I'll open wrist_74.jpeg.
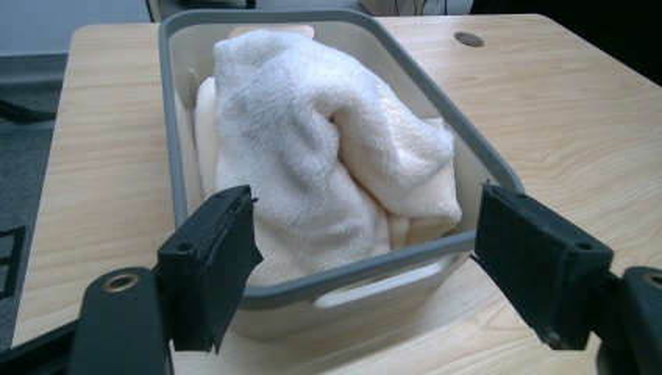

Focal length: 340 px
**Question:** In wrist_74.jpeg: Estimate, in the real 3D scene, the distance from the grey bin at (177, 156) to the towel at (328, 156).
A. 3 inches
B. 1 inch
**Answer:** A

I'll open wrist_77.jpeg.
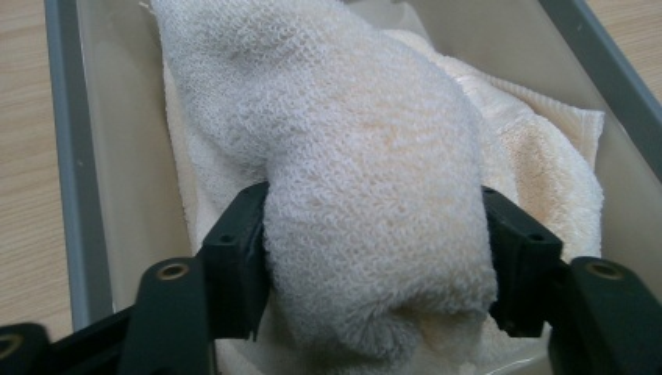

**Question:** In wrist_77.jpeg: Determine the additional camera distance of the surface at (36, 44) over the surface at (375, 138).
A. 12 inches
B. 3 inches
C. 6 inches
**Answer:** C

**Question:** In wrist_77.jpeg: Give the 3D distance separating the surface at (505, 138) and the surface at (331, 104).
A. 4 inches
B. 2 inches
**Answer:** A

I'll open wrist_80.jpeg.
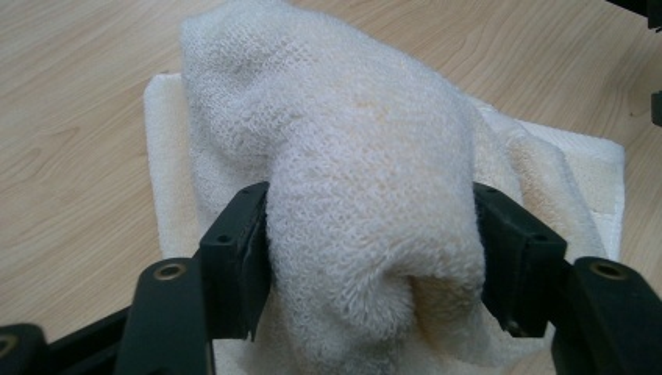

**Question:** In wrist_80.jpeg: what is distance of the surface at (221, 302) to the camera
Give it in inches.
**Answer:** 3 inches

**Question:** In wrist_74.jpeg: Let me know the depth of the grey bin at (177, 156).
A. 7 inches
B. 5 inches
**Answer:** A

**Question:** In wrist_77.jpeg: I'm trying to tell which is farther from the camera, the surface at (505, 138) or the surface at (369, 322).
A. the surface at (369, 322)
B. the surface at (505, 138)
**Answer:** B

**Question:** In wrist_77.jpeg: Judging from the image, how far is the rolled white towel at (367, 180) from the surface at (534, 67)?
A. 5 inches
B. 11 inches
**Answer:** A

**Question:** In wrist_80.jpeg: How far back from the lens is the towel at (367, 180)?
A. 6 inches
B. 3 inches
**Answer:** B

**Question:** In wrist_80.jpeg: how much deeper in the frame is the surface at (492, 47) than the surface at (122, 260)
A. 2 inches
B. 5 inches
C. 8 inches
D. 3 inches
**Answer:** D

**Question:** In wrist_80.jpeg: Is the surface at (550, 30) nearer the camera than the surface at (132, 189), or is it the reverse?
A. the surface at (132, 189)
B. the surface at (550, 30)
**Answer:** A

